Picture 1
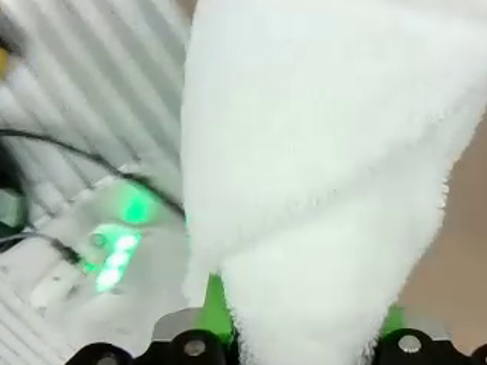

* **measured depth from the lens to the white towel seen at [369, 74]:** 0.099 meters
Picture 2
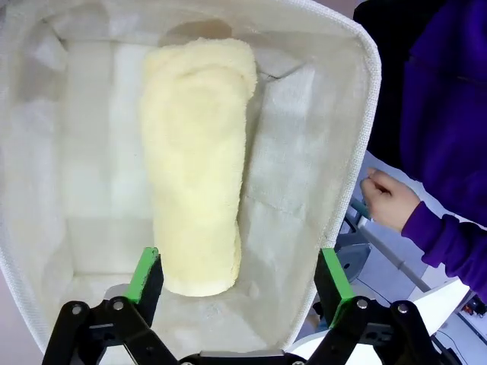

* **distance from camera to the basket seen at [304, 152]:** 0.216 meters
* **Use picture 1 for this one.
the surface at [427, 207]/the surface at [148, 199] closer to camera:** the surface at [427, 207]
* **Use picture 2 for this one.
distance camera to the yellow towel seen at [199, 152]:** 0.184 meters
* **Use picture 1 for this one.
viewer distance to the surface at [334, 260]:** 0.108 meters
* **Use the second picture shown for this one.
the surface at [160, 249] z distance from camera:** 0.233 meters
